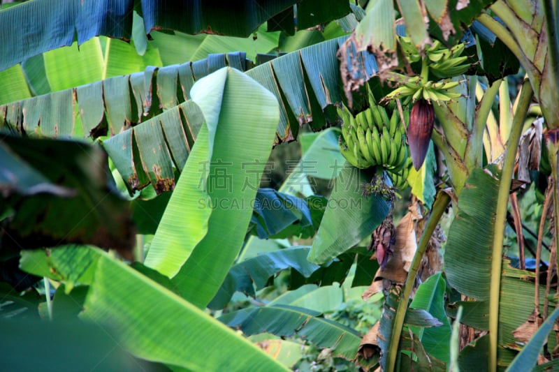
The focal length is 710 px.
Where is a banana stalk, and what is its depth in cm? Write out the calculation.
Location: (481, 128)
Edges: (472, 168), (494, 82)
Apparent span = √((494 − 472)² + (168 − 82)²) = 89 px
Real span ≈ 37.3 cm
Depth = focal length × real span / apparent span = 710 × 37.3 / 89 = 297.6 cm
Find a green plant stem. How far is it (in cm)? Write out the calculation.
Location: (503, 216)
Edges: (488, 366), (526, 79)
Apparent span = √((526 − 488)² + (366 − 79)²) = 290 px
Real span ≈ 113.5 cm
Depth = focal length × real span / apparent span = 710 × 113.5 / 290 = 277.9 cm
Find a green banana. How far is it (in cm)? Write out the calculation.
Location: (364, 148)
Edges: (358, 128), (369, 166)
Apparent span = √((369 − 358)² + (166 − 128)²) = 40 px
Real span ≈ 16.6 cm
Depth = focal length × real span / apparent span = 710 × 16.6 / 40 = 294.7 cm
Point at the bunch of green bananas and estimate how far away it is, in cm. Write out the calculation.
Location: (430, 70)
Edges: (382, 99), (467, 57)
Apparent span = √((467 − 382)² + (99 − 57)²) = 95 px
Real span ≈ 34.8 cm
Depth = focal length × real span / apparent span = 710 × 34.8 / 95 = 260.1 cm
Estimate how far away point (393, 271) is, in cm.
321.3
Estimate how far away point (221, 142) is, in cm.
229.8
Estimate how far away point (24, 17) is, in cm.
318.6
